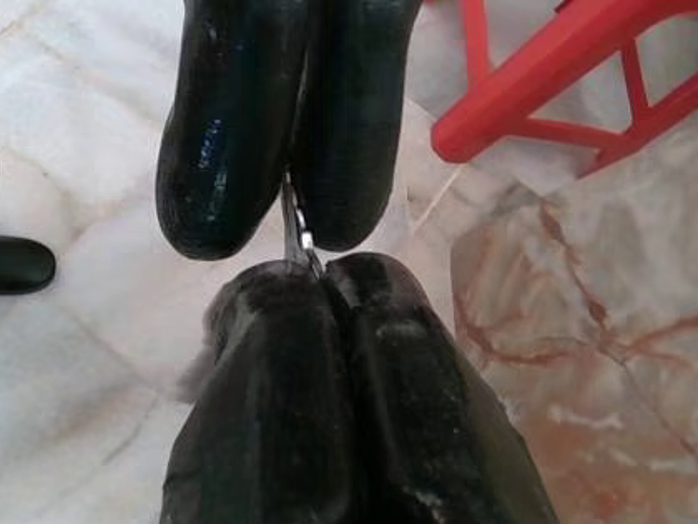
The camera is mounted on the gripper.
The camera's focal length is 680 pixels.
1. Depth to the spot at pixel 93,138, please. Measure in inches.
29.5
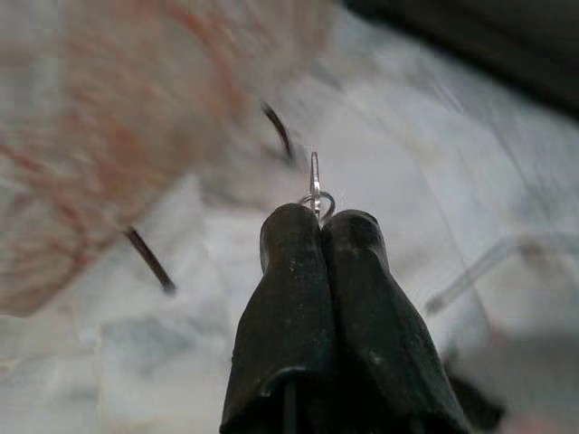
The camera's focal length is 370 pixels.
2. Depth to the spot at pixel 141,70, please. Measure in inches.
18.6
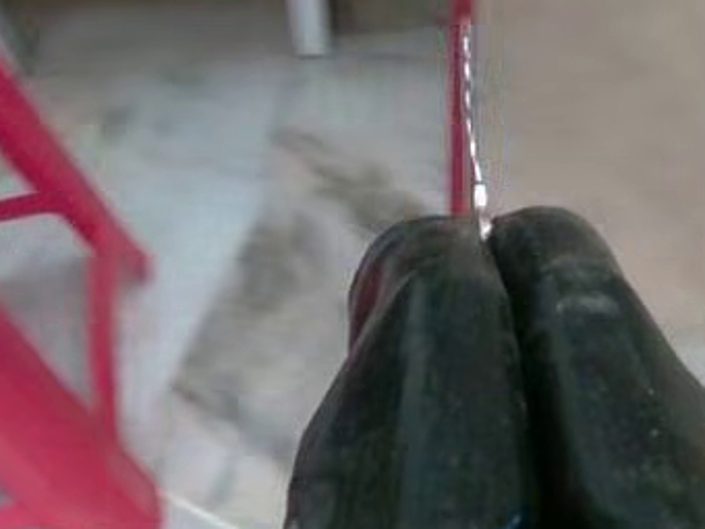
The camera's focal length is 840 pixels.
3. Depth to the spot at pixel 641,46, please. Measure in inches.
7.5
